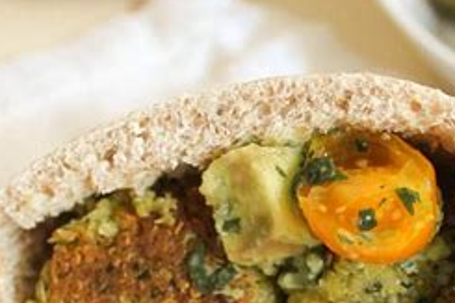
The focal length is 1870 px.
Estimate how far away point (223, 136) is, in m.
0.352
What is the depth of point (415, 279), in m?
0.370
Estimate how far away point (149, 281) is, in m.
0.377
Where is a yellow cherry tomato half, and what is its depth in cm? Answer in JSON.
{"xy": [368, 196], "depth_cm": 34.9}
